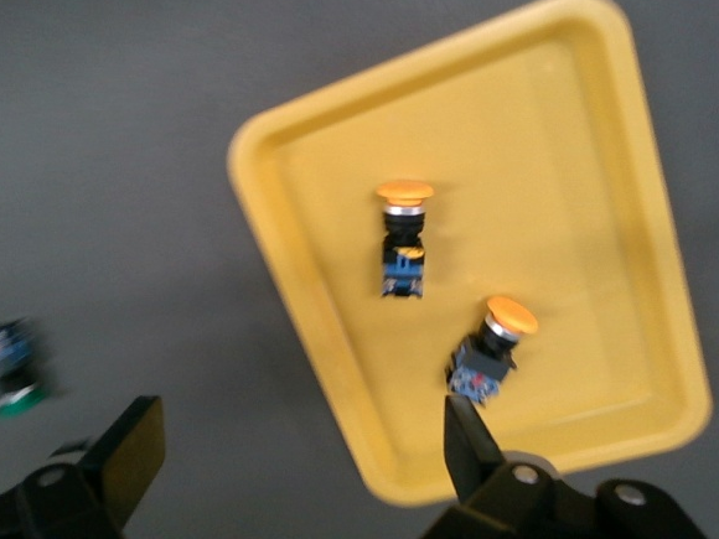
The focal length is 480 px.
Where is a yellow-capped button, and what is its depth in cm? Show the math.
Location: (511, 315)
Edges: (487, 301), (536, 330)
Size in the image = √((536 - 487)² + (330 - 301)²) = 57 px
True size ≈ 3.9 cm
Depth = focal length × true size / size in the image = 480 × 3.9 / 57 = 32.8 cm
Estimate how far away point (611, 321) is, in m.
0.360
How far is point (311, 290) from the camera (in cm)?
36.7
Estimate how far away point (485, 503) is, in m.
0.095
